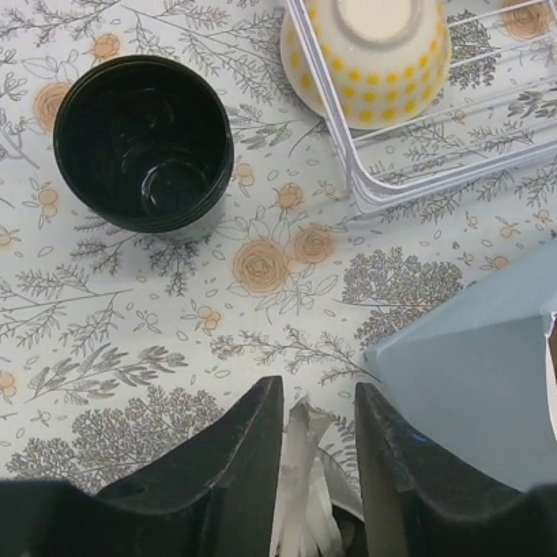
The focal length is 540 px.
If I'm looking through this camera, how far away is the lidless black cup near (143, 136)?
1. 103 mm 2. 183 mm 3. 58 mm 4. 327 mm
4
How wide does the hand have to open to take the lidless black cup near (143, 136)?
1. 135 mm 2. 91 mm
2
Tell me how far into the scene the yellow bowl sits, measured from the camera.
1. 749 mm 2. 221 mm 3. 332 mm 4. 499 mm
3
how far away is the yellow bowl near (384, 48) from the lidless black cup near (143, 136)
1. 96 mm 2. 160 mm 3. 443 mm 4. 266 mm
2
